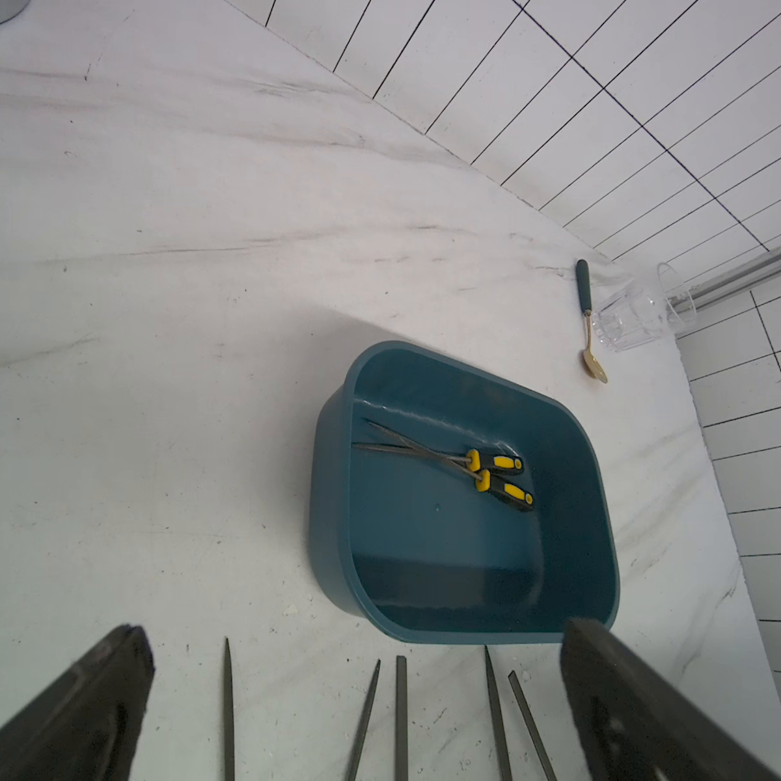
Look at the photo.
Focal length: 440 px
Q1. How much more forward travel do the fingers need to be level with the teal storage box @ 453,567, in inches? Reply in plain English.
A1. Measured along the approach axis, the fingertips are short of the teal storage box @ 453,567 by 6.9 in.

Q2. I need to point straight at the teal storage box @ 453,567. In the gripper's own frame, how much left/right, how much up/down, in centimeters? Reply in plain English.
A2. To center the teal storage box @ 453,567 on the tool axis, the gripper moves 8.6 cm to the right and 17.2 cm down.

